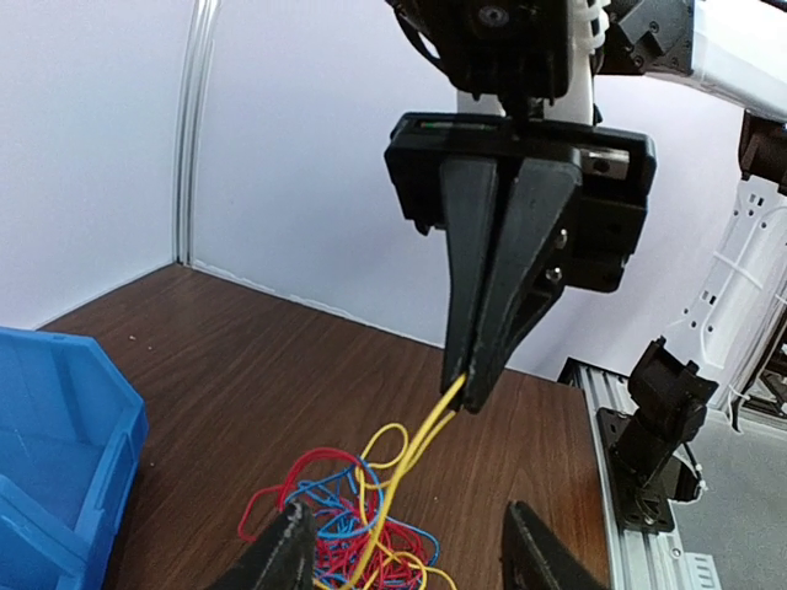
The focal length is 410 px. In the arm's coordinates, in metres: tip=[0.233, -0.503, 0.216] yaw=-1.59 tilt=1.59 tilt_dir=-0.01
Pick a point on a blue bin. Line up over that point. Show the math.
Blue bin: pixel (71, 417)
Going straight down, the gripper lands: below the image
Error right in the image ≈ -0.263 m
Error up in the image ≈ 0.140 m
Image right, in the arm's axes = (cos(yaw), sin(yaw)) = (cos(-1.59), sin(-1.59)) = (-0.019, -1.000)
Image up, in the arm's axes = (-sin(yaw), cos(yaw)) = (1.000, -0.019)
Move = error right · image right + error up · image up = -0.263 · (-0.019, -1.000) + 0.140 · (1.000, -0.019) = (0.145, 0.260) m
New position = tip + move = (0.233, -0.503) + (0.145, 0.260) = (0.378, -0.243) m
Length of the move = √(0.145² + 0.260²) = 0.298 m
Lined up already (within 0.02 m)? 0.298 ≥ 0.02, so no
